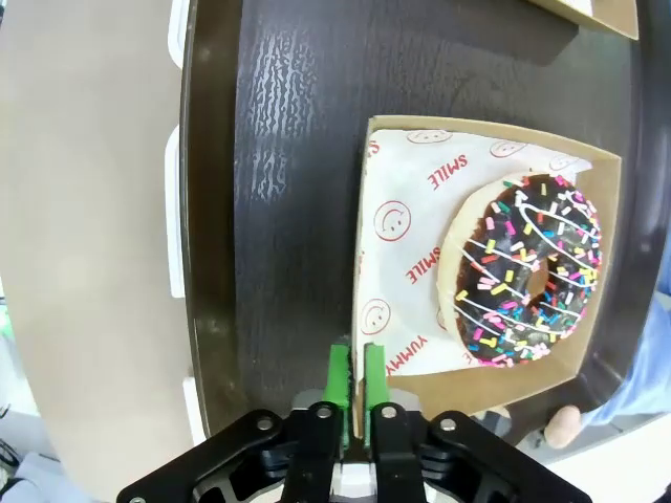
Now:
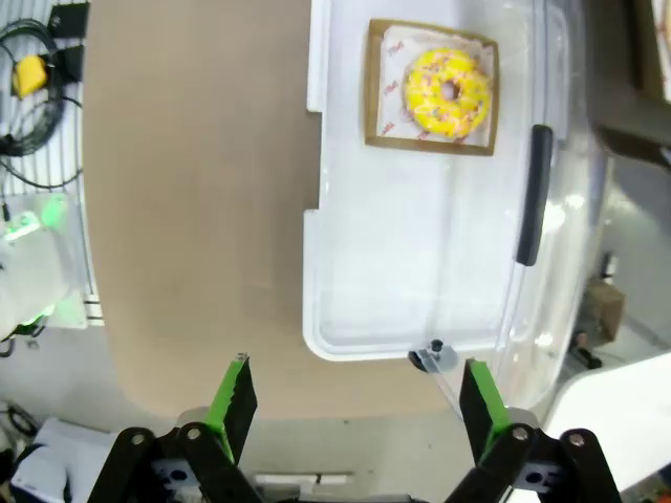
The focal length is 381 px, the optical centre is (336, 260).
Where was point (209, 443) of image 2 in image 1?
on the gripper
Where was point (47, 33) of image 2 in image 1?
out of view
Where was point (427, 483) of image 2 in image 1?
out of view
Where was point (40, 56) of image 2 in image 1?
out of view
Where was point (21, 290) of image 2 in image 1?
out of view
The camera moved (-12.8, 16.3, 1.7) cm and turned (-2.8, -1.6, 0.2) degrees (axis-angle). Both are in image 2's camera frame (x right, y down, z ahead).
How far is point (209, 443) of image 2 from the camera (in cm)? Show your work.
Same point in image 1: it moves with the camera, so can't triangulate
Depth by eye ≈ 8.8 cm
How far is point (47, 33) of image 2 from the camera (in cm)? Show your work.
Same point in image 1: out of view, so can't triangulate
Depth by eye ≈ 38.0 cm
